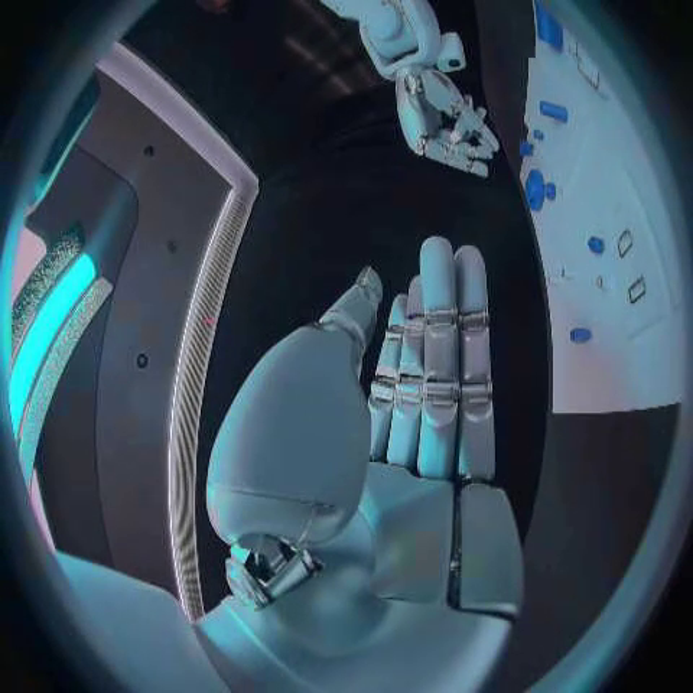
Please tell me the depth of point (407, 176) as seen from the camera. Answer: 77.5 centimeters.
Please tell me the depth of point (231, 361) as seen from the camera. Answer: 101.0 centimeters.
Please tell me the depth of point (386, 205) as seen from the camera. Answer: 78.9 centimeters.
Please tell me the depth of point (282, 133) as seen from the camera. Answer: 106.4 centimeters.
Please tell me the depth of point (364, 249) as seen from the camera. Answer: 78.6 centimeters.
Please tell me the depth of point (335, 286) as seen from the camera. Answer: 80.5 centimeters.
